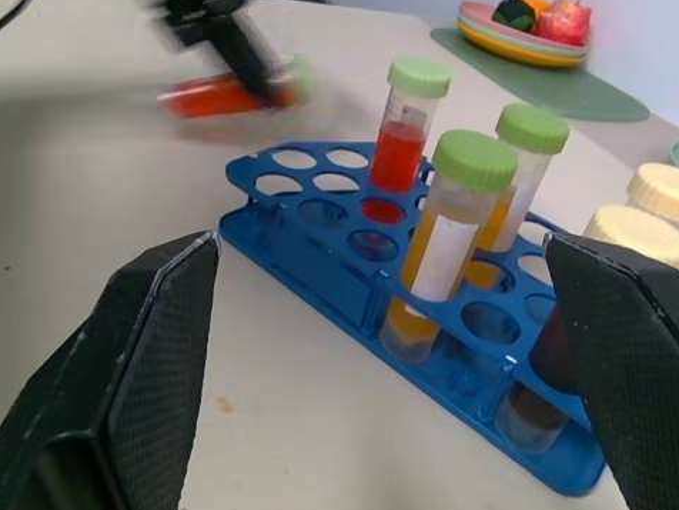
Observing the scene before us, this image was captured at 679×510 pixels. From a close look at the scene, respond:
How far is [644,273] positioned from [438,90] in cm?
23.4

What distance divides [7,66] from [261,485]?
1.395 ft

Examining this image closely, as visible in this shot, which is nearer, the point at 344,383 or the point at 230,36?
the point at 344,383

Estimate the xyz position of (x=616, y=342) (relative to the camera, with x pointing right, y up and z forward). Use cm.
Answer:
(3.8, -1.2, 7.8)

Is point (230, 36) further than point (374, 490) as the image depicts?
Yes

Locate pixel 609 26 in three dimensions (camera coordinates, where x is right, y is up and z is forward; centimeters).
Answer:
(40.4, 34.1, 81.9)

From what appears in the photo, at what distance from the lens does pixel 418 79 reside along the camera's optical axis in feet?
0.962

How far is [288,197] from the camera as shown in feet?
0.971

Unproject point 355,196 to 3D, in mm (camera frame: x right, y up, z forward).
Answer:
(9, 33, 313)

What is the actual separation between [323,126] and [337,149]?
127mm

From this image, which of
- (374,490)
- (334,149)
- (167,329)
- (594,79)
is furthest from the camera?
(594,79)

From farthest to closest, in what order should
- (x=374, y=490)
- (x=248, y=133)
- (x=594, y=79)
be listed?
(x=594, y=79) → (x=248, y=133) → (x=374, y=490)

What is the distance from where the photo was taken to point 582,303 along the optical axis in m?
0.090

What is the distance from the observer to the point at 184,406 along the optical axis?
80mm

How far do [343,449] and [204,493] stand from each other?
58mm

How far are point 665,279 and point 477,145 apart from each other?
0.159m

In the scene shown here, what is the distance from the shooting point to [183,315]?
3.17 inches

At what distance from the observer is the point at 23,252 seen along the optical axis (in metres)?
0.289

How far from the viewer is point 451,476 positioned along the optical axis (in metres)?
0.237

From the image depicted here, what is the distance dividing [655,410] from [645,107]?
829 mm

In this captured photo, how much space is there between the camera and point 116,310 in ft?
0.231

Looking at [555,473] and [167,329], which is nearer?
[167,329]

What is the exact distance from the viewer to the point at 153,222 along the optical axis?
33.1cm
